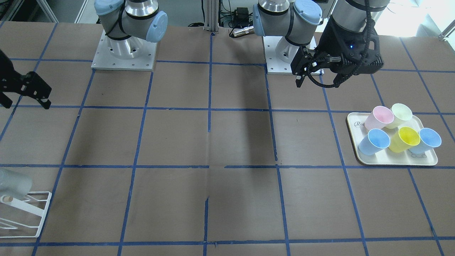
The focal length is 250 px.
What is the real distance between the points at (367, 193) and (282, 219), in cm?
31.1
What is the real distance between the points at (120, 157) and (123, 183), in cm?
9.8
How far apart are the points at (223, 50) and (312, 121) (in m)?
0.513
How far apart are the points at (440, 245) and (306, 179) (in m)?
0.437
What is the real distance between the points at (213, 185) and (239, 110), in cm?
32.0
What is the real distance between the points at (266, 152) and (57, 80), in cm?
88.8
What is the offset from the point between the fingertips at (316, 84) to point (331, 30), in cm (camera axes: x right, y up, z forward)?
-2.5, 6.9, -14.2
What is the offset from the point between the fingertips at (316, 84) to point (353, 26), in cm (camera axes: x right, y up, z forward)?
-0.1, 6.4, -17.2
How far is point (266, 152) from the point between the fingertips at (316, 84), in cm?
36.9
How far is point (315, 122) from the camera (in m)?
0.964
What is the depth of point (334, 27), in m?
0.431
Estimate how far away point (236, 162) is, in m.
0.865
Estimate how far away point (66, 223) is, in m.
0.741
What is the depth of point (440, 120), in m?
0.994
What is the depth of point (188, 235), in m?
0.740
